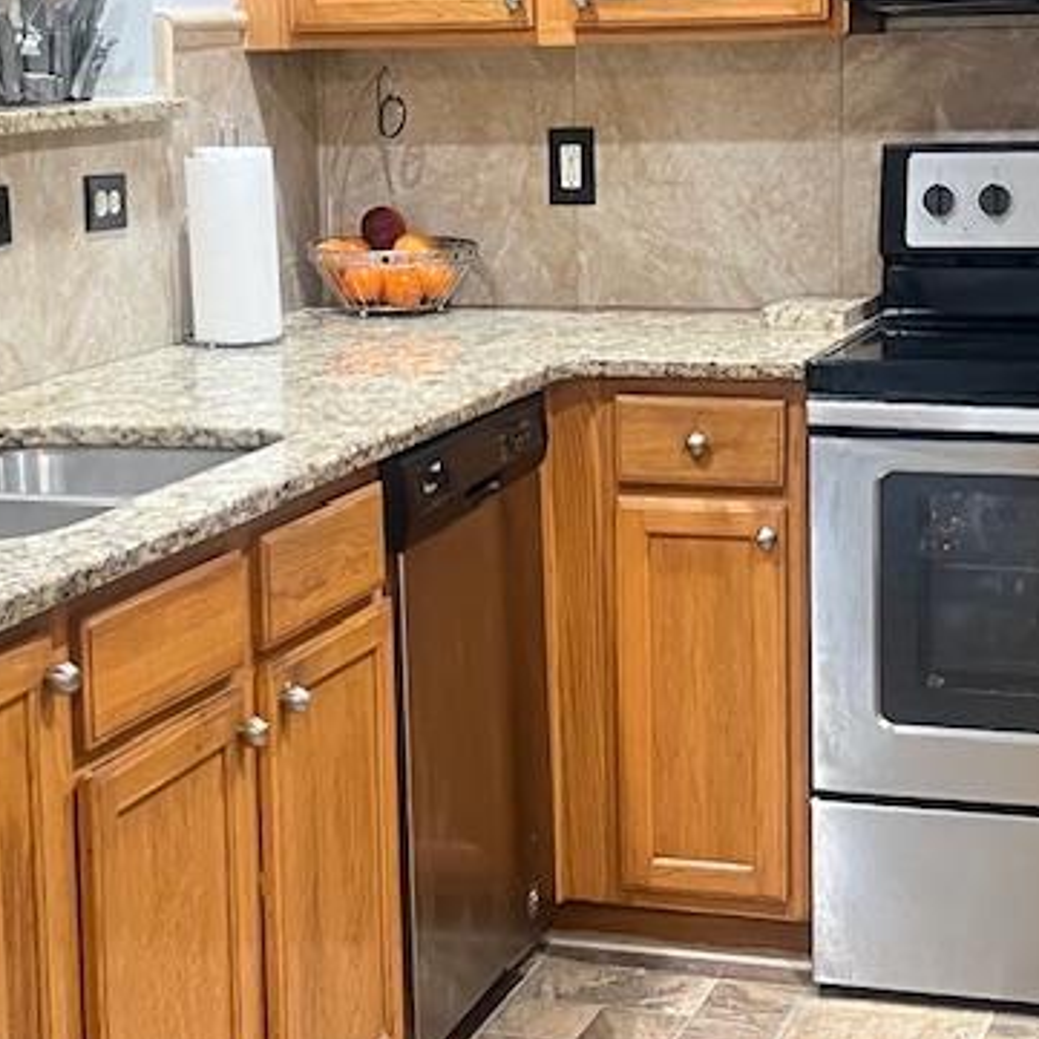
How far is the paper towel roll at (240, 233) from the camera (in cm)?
364.3
